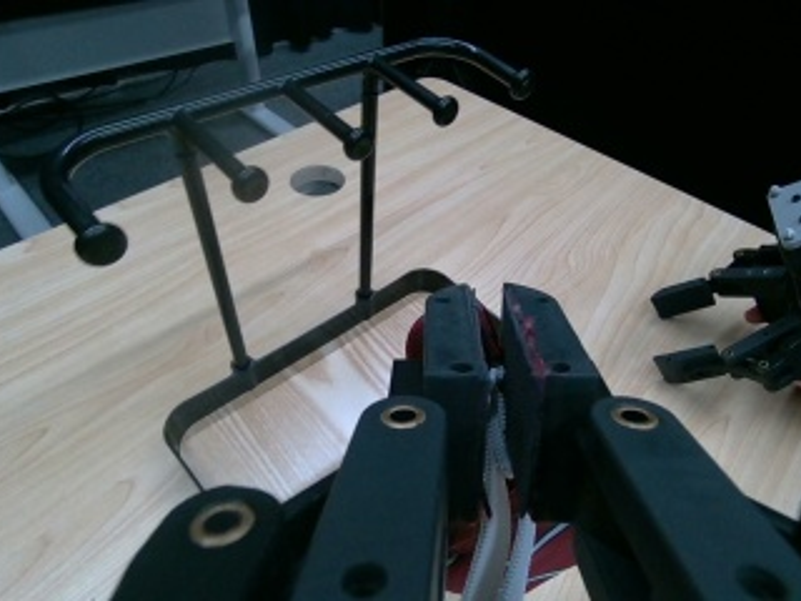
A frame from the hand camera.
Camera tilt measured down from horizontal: 46 degrees
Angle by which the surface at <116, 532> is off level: 0 degrees
